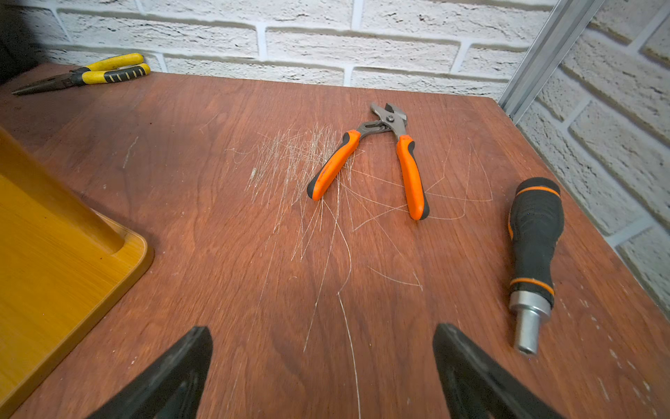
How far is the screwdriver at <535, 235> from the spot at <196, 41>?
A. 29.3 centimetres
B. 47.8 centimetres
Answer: B
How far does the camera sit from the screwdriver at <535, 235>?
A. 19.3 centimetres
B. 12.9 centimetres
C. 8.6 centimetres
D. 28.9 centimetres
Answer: A
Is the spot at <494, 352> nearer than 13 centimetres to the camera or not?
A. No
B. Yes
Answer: A
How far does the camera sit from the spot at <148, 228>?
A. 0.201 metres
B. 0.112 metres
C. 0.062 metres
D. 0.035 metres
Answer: A
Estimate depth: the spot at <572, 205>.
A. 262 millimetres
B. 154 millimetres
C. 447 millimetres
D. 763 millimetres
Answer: A
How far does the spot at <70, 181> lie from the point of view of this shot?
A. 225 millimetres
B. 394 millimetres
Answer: A
